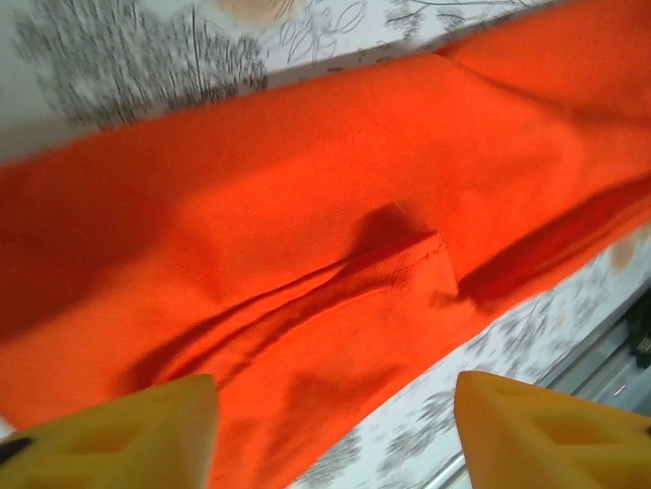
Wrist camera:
- So how far away from us is the spot at <407, 260> in this picture? Answer in a sentence.
- In this image, the depth of the spot at <407, 260> is roughly 175 mm.
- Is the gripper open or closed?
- Open
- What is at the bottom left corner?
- It is a yellow gripper finger.
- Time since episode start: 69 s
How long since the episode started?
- 69 s
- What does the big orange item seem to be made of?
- Fabric
- Measured from the camera, is the spot at <313, 45> farther than the spot at <192, 54>? Return a boolean.
- True
- Is the spot at <177, 159> further away from the camera than the spot at <615, 342>? Return a boolean.
- False
